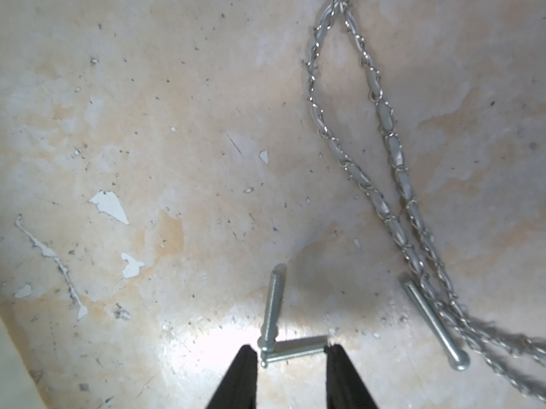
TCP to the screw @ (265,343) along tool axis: 1 in.
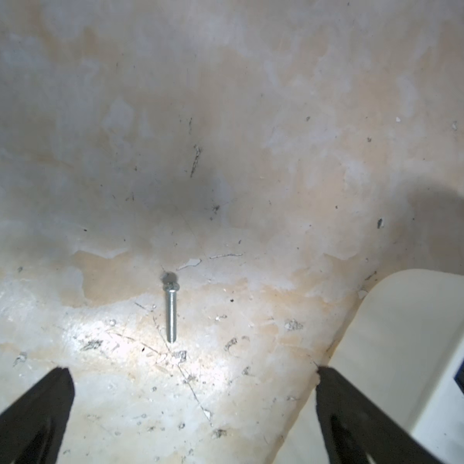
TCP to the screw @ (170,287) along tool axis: 2 in.
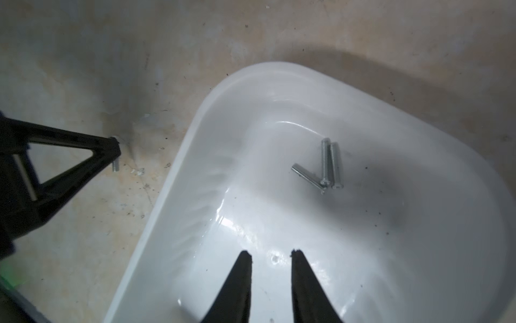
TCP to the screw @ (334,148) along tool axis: 3 in.
